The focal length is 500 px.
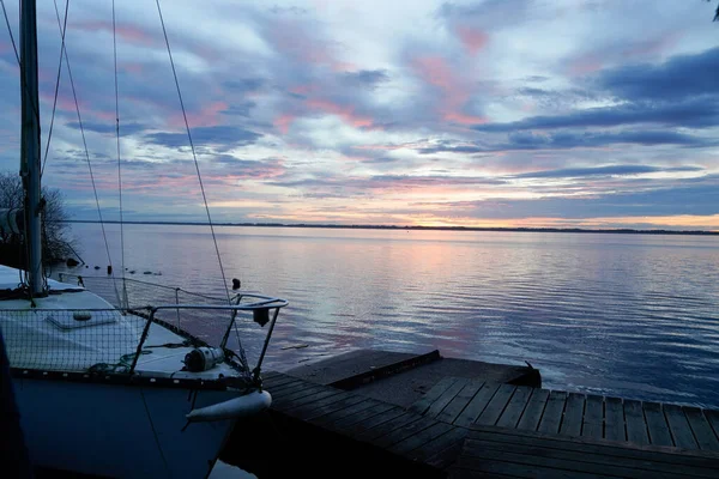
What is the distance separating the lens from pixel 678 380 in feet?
52.6

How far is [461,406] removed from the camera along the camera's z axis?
7934mm

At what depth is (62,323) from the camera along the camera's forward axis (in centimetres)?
782

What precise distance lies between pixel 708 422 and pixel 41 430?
9257 mm

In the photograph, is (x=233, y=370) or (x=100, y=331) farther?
(x=100, y=331)

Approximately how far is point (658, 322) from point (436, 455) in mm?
23428

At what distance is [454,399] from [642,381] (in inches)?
426

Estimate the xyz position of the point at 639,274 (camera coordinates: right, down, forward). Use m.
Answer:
(27.67, 3.50, 49.09)

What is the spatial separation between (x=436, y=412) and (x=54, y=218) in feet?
210

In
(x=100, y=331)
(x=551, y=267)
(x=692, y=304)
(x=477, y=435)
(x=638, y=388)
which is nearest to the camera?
(x=477, y=435)

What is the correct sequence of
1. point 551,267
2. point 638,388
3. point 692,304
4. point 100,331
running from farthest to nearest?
1. point 551,267
2. point 692,304
3. point 638,388
4. point 100,331

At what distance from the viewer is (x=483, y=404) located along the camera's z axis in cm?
800

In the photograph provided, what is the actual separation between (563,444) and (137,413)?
5.24 m

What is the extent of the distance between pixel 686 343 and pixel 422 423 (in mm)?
18514

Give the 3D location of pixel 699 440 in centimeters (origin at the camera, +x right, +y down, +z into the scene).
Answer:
(437, 258, 639)

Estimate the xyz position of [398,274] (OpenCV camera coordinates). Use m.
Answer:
(3.78, 3.43, 48.16)

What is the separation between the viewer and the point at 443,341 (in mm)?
20766

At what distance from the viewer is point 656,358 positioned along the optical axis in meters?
18.5

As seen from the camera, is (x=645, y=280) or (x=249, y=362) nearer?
(x=249, y=362)

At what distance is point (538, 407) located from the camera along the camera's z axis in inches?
302

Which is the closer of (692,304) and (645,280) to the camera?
(692,304)

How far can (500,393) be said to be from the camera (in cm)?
851

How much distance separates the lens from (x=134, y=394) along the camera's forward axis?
638 cm
